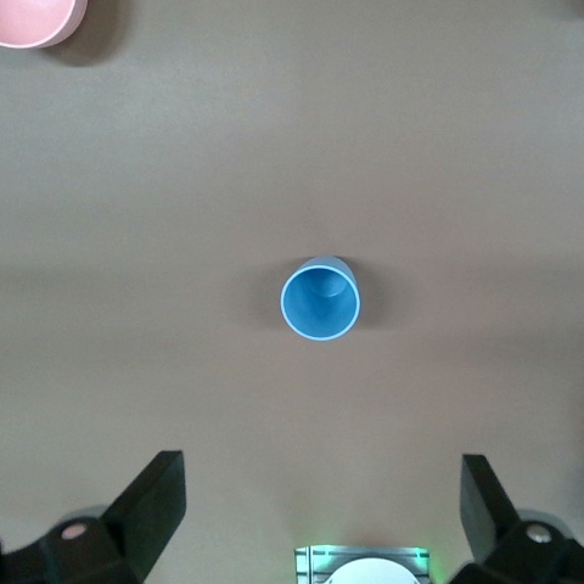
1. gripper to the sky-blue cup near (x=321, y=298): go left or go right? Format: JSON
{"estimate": "left"}
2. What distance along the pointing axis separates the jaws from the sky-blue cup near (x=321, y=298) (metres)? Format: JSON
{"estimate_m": 0.412}
